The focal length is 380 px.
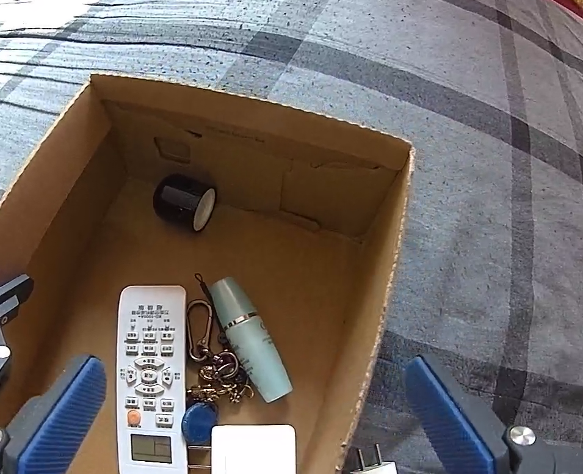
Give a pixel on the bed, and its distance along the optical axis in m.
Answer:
(479, 119), 0.376 m

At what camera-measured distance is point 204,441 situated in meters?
0.212

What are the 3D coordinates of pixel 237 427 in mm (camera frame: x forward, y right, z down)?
(204, -31, 114)

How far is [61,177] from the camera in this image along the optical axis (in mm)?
207

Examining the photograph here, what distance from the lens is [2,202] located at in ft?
0.547

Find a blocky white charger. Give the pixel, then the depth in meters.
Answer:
(256, 458), 0.193 meters

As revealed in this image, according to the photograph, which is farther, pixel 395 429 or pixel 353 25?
pixel 353 25

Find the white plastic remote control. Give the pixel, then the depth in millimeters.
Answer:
(152, 382), 213 millimeters

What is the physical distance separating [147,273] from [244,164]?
109 millimetres

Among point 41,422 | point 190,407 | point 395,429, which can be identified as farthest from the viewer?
point 395,429

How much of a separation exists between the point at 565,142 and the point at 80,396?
21.31 inches

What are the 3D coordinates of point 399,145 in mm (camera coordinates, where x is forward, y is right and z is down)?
(199, 60, -51)

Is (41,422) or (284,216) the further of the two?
(284,216)

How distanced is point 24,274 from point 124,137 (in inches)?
5.08

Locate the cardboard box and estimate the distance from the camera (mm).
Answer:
(382, 288), 175 mm

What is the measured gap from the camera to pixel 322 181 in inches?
9.76

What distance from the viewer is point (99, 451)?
0.205m

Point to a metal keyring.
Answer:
(220,361)

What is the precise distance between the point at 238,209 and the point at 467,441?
251mm

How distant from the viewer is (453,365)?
0.832ft

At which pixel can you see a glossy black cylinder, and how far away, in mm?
(183, 201), 263 mm

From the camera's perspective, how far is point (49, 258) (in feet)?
0.708

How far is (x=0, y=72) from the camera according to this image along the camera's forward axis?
367 mm
